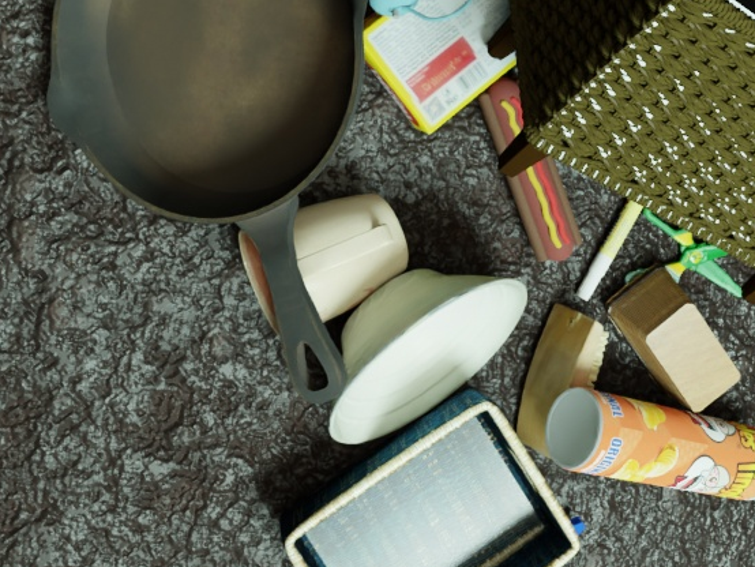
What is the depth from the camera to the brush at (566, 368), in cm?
100.6
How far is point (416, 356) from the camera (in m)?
0.90
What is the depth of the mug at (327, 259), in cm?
89.6
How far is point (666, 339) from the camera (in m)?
0.99
